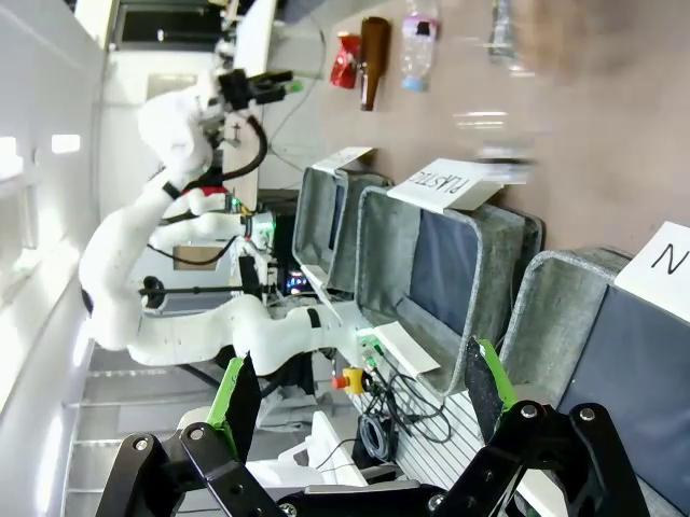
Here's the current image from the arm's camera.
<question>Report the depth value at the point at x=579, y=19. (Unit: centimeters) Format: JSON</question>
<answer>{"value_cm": 31.7}</answer>
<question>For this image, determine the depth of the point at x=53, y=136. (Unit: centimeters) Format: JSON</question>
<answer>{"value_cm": 288.8}</answer>
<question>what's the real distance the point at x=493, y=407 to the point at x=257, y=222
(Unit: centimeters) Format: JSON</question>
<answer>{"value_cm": 191.7}</answer>
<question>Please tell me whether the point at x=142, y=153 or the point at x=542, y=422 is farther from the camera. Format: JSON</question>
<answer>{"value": "point at x=142, y=153"}</answer>
